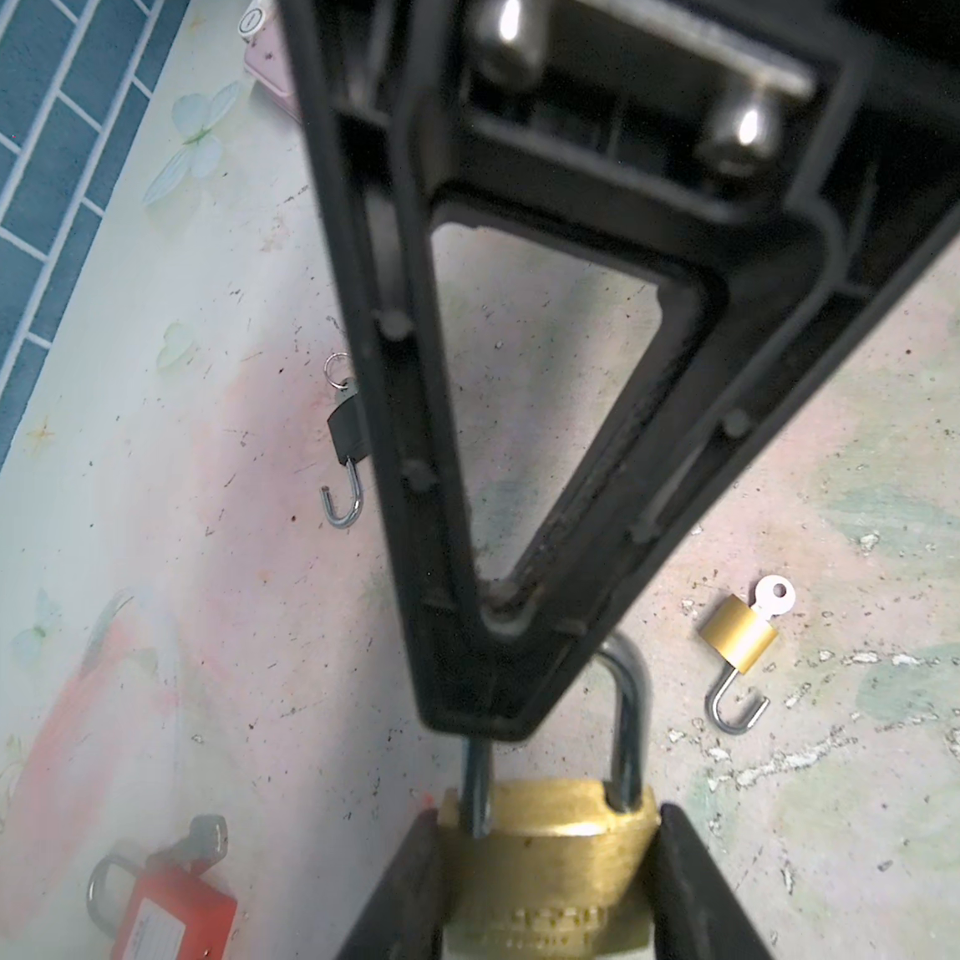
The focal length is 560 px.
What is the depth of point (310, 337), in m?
0.348
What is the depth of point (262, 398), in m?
0.349
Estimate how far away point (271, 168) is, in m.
0.409
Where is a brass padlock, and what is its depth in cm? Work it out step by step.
Pixel: (542, 843)
Endpoints: (443, 803), (651, 793)
Size in pixels = sqrt((651 - 443)^2 + (803 - 793)^2) = 208 px
Physical size ≈ 3.4 cm
Distance = focal length * physical size / size in pixels = 560 * 3.4 / 208 = 9.2 cm
